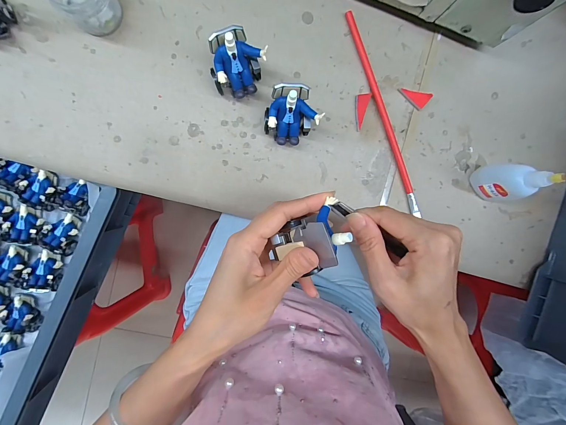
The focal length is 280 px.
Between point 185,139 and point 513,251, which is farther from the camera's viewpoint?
point 513,251

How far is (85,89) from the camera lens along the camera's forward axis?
29.2 centimetres

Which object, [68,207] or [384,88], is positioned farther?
[68,207]

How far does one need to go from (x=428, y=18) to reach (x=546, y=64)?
0.173 metres

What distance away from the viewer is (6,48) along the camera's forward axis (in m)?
0.282

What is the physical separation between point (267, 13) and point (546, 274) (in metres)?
0.459

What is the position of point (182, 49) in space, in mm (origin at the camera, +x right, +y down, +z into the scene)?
(-108, -175, 299)

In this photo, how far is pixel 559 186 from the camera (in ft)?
1.173

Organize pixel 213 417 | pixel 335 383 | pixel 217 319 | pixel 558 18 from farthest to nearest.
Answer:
pixel 558 18
pixel 335 383
pixel 213 417
pixel 217 319

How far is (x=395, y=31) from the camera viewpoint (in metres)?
0.321

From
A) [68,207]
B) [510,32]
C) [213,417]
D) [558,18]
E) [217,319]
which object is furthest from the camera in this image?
[68,207]

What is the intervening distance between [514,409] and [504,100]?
0.562 meters

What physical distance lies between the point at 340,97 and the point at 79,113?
28.2 centimetres

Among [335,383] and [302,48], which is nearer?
[335,383]

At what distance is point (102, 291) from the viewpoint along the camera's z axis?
1.002 meters

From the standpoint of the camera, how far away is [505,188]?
30.6cm

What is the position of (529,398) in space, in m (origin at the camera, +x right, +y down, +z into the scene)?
(0.448, 0.339, 0.506)

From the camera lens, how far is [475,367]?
229 millimetres

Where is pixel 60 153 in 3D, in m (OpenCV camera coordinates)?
(-0.230, -0.061, 0.288)

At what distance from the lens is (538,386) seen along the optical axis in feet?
1.624

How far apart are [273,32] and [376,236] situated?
25.1 cm

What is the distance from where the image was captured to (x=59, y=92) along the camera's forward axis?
0.287 m

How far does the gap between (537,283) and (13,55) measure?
645mm
